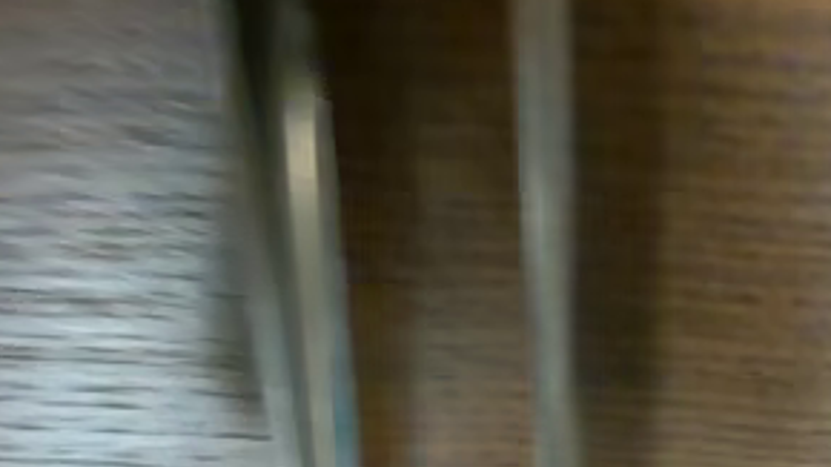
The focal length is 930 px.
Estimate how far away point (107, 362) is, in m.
0.107
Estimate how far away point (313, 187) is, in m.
0.093
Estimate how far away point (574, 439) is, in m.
0.110
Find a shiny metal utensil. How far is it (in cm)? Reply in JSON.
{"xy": [293, 207], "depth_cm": 9.4}
